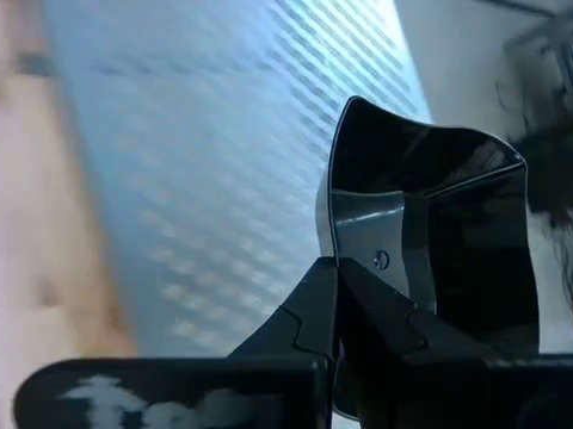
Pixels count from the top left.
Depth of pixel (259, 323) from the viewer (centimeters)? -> It's about 34.7 cm away.
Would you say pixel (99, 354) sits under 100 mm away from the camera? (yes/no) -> no
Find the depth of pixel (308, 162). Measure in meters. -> 0.409 m, roughly.
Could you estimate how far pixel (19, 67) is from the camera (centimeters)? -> Maybe 28.6 cm.
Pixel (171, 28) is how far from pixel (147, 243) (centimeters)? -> Straight line: 19.6 cm.
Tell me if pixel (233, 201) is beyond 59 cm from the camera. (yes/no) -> no
